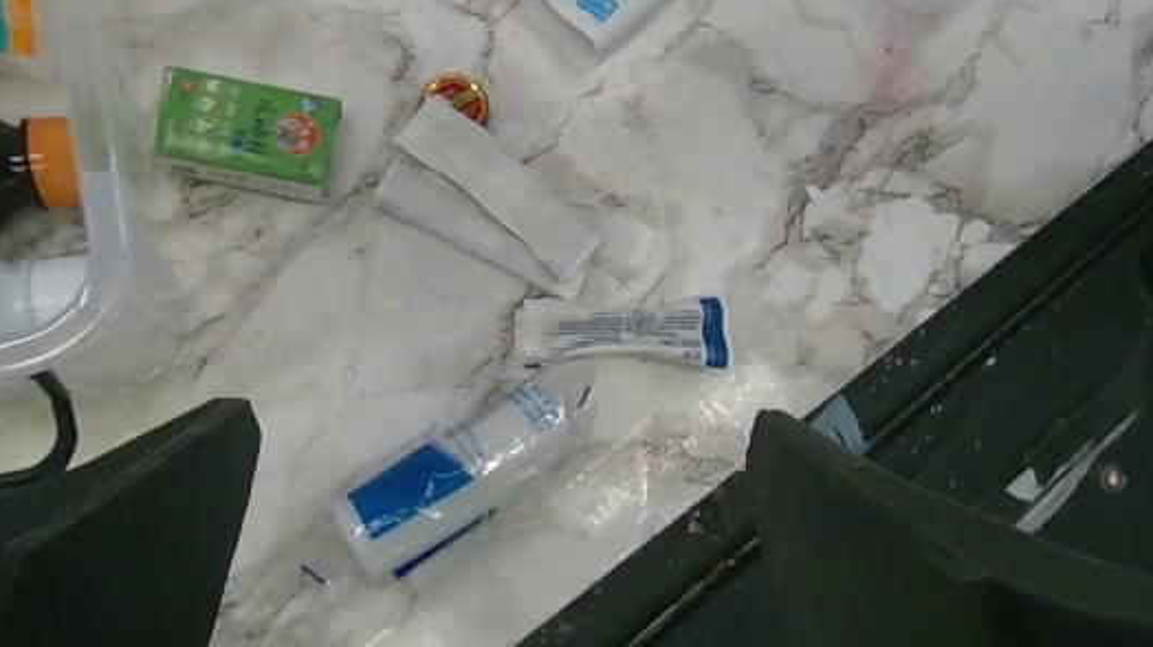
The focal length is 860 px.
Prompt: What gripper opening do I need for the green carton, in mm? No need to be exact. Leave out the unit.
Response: 36

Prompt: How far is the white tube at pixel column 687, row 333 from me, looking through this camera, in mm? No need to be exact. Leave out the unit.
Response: 333

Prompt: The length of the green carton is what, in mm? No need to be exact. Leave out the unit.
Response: 57

